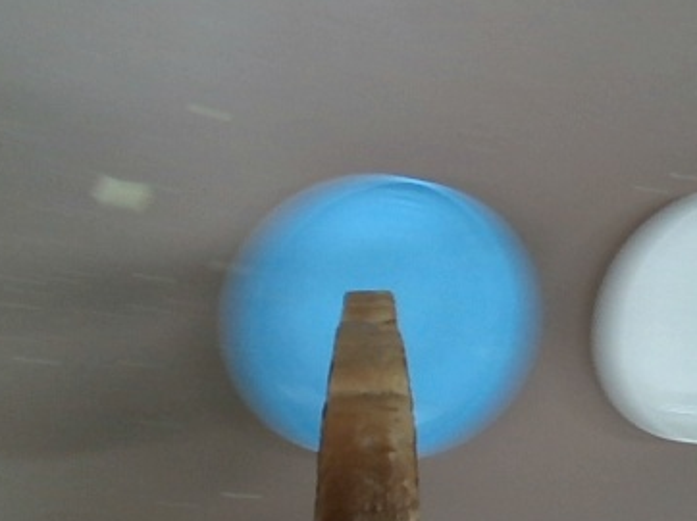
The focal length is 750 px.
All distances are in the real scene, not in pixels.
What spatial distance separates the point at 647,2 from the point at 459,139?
160mm

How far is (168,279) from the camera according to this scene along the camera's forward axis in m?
0.498

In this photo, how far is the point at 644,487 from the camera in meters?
0.580

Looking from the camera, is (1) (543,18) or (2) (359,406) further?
(1) (543,18)

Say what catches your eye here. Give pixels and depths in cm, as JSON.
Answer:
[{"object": "blue plate", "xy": [443, 270], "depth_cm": 51.5}]

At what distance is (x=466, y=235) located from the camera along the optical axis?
1.665 ft

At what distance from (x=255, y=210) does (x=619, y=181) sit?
0.843ft

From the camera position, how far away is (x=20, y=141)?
470 millimetres

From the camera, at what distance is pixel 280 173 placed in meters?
0.494

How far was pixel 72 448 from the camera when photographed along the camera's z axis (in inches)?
20.17

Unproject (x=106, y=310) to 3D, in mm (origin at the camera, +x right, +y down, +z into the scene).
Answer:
(-156, 33, 497)

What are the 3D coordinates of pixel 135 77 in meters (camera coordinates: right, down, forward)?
(-0.128, -0.111, 0.472)

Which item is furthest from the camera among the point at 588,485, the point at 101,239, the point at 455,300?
the point at 588,485

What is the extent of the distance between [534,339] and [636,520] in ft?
0.626

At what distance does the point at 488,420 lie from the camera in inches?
21.62

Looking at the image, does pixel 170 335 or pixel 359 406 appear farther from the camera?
pixel 170 335

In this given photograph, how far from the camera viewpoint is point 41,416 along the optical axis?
50.5cm

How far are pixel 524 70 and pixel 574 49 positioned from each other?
0.038 metres
